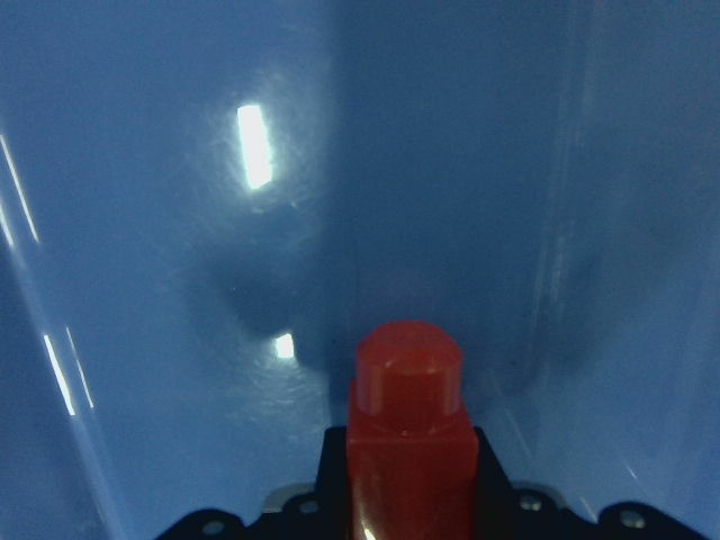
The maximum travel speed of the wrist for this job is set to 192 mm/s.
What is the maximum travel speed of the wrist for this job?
The maximum travel speed of the wrist is 192 mm/s.
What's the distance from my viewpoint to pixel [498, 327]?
About 14.7 centimeters
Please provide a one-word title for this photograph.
Reflections
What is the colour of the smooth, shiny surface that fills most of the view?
Blue
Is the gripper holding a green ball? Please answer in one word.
No
